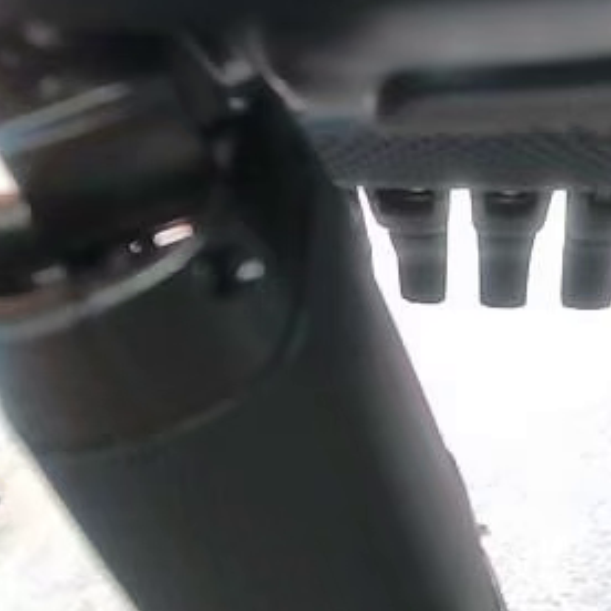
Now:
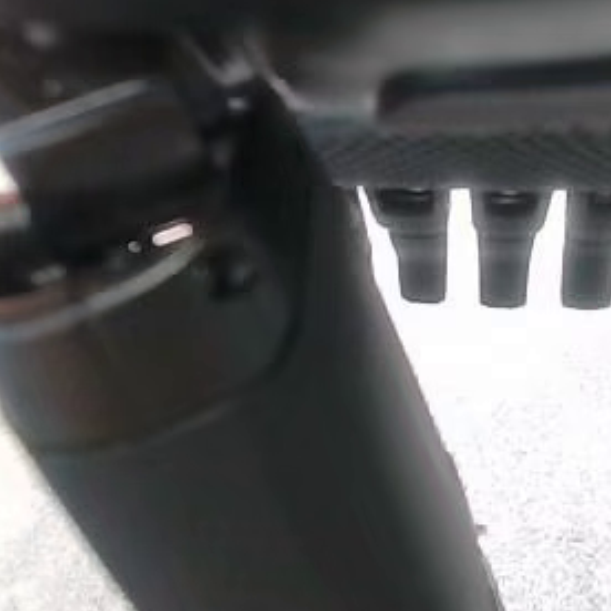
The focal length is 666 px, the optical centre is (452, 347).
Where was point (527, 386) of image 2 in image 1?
[592, 389]
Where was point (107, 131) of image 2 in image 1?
on the gripper
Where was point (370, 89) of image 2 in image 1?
on the gripper
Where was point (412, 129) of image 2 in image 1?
on the gripper
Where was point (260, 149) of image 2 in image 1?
on the gripper
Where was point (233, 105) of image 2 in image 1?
on the gripper
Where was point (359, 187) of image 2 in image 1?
on the gripper
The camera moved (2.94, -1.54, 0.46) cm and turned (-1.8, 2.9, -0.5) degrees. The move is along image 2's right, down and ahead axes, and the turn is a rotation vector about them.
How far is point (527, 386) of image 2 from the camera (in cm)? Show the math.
In image 1: (592, 389)
Lens distortion: small
Without the rotation = (592, 389) rotated by (1.8, -2.9, 0.5) degrees = (557, 369)
Shift in x = 557 − 527 = 30 px
Pixels from centre = 557 − 452 = 105 px
Depth = (focal length × move right − pixels from centre × move ahead) / shift = (666 × 2.94 − 105 × 0.46) / 30 = (1958.04 − 48.3) / 30 = 1909.74 / 30 = 63.7 cm
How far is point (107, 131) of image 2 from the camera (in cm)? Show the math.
In image 1: it moves with the camera, so can't triangulate
Depth by eye ≈ 5.6 cm
